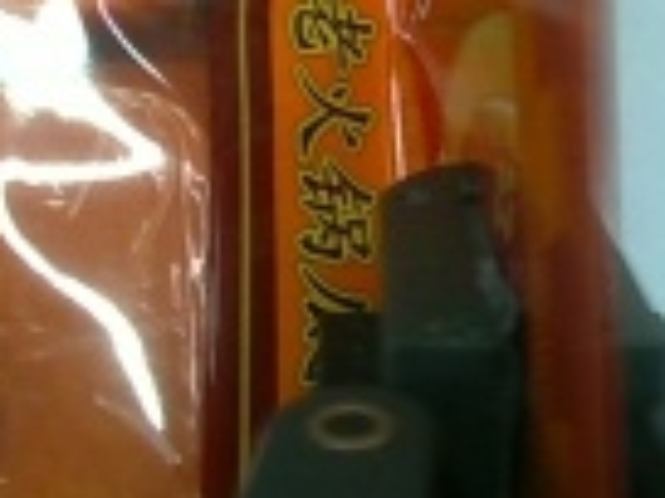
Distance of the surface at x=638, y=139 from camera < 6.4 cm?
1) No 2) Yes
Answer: 1) No
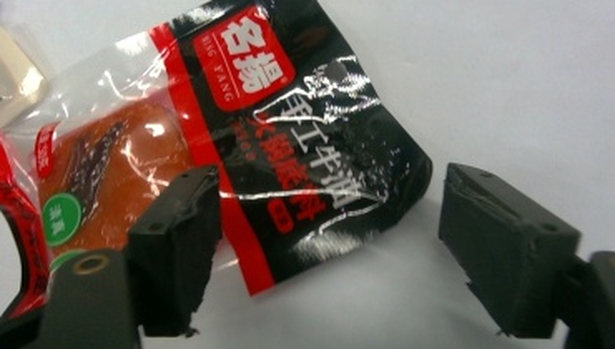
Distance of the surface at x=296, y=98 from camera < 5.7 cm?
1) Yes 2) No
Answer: 2) No
